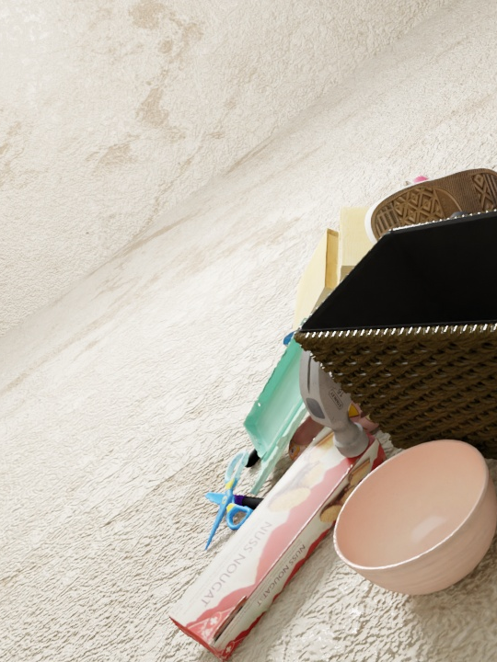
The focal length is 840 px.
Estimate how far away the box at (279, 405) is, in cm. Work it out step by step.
Endpoints: (290, 336), (245, 492)
Real size ≈ 19.5 cm
Apparent size = √((290 - 245)² + (492 - 336)²) = 162 px
Depth = focal length · real size / apparent size = 840 · 19.5 / 162 = 101.1 cm
